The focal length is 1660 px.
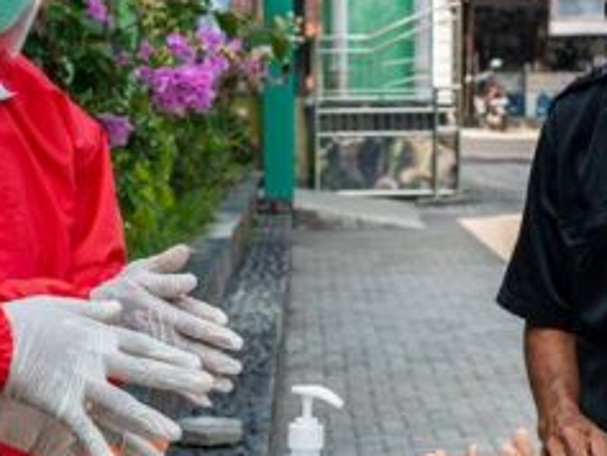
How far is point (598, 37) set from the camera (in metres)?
39.6

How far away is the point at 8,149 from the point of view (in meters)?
2.82

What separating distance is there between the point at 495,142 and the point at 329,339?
25019 millimetres

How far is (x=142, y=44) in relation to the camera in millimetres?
6478

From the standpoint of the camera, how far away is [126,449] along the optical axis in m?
2.05

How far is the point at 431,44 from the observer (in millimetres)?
17800

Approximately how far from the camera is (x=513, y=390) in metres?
7.85

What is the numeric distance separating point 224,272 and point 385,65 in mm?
9004

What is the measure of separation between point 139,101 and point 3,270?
385 centimetres

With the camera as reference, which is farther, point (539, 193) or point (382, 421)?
point (382, 421)

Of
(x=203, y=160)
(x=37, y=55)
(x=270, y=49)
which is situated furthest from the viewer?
(x=203, y=160)

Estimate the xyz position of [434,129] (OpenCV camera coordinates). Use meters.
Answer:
(1.34, -1.02, 17.38)

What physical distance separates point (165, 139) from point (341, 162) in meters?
10.2

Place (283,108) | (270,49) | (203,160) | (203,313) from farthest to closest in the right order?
(283,108) → (203,160) → (270,49) → (203,313)

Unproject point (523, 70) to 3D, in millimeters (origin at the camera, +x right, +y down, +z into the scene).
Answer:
(5287, -3800, 40738)

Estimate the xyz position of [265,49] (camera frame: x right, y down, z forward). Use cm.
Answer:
(-20, -93, 871)

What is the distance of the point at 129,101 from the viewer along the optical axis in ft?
20.4

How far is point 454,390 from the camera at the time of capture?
7.94 m

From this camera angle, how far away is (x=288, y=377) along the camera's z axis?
811 centimetres

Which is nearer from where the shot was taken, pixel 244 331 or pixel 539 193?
pixel 539 193

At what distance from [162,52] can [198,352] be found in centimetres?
447

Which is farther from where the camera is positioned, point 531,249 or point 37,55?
point 37,55

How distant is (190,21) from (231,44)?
929 millimetres
